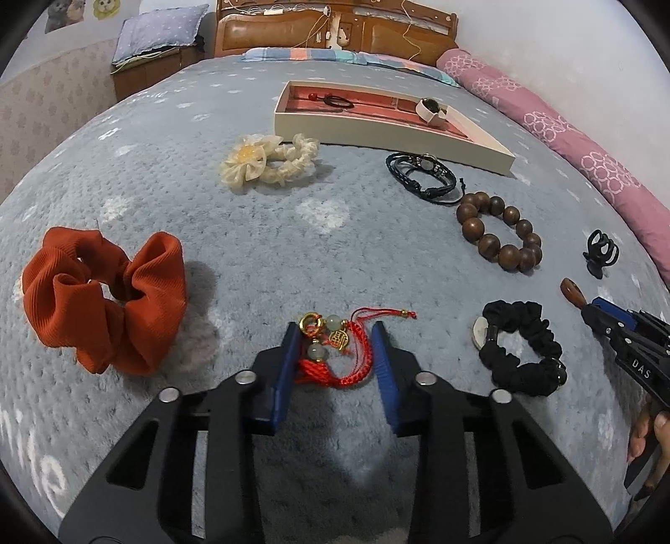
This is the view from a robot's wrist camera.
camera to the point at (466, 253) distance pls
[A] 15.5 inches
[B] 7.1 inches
[B] 7.1 inches
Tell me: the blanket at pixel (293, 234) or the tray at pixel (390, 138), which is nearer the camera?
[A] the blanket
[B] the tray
[A] the blanket
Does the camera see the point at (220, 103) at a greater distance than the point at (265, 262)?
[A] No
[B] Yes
[B] Yes
